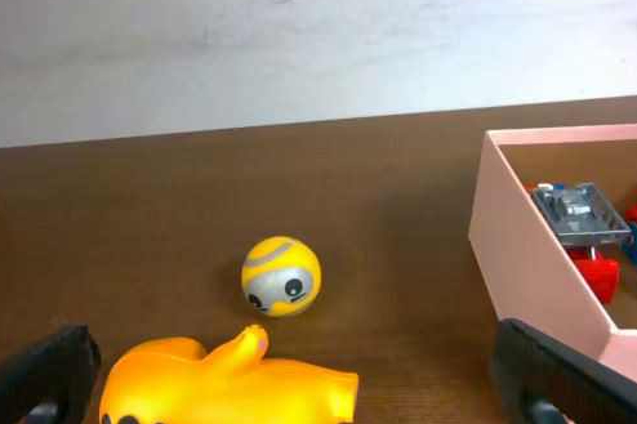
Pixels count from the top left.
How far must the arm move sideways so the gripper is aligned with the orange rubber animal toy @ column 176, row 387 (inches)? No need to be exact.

2 inches to the left.

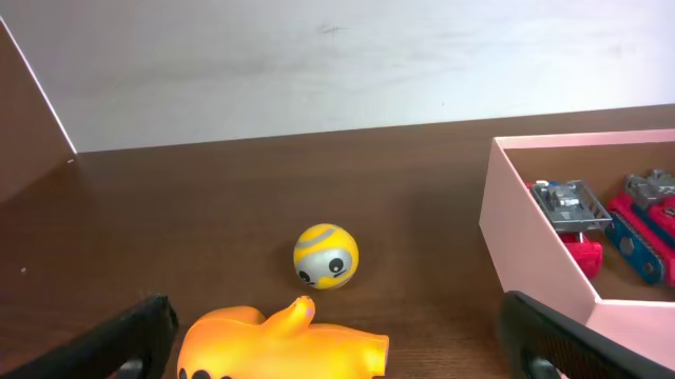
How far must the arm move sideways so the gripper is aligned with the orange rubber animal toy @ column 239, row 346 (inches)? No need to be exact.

2 inches to the left.

